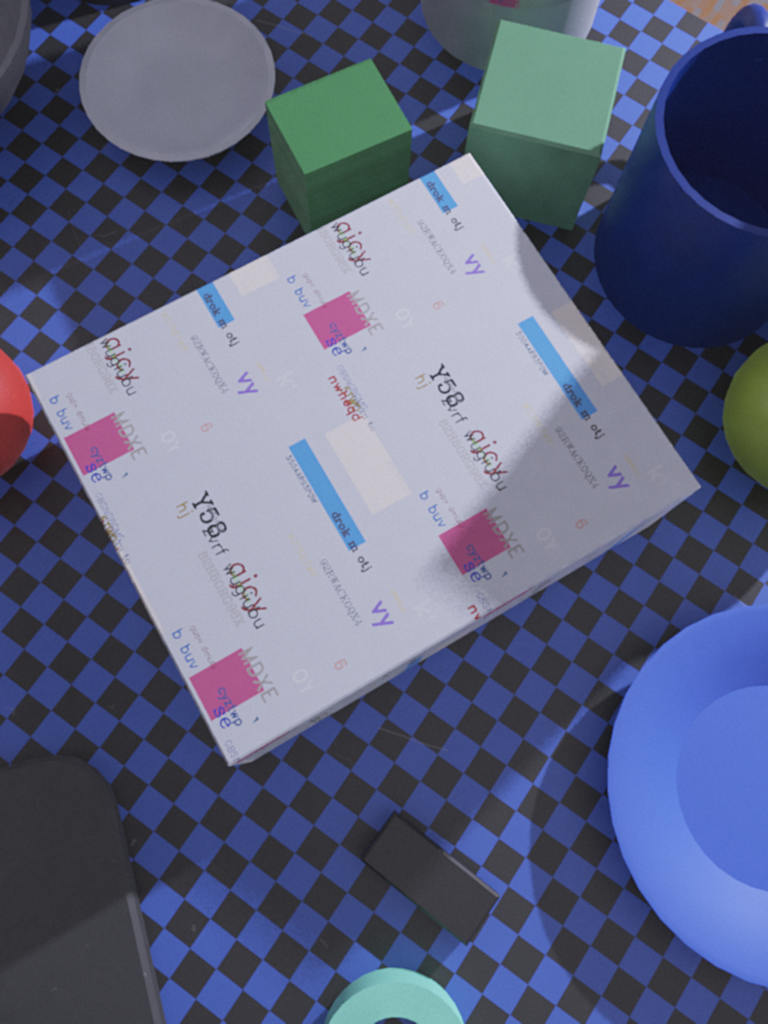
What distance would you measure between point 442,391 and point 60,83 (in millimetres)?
262

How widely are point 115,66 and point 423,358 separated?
0.229 metres

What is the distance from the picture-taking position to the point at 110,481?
311mm

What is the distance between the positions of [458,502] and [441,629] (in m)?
0.046

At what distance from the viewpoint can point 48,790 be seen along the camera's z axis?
33.4 cm

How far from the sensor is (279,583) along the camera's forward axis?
0.304 meters

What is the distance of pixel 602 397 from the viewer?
0.323m

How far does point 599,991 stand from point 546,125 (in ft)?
1.117

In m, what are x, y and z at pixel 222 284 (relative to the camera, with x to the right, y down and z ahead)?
(-0.061, -0.086, 0.332)

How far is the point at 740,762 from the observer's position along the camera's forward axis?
0.348 m

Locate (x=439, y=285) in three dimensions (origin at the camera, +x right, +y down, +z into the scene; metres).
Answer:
(0.021, -0.086, 0.333)

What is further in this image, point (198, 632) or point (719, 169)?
point (719, 169)

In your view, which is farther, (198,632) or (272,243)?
(272,243)

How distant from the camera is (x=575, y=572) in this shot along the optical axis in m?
0.370

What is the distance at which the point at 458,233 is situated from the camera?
339mm

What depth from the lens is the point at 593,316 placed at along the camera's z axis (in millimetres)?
400

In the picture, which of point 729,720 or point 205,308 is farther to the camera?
point 729,720
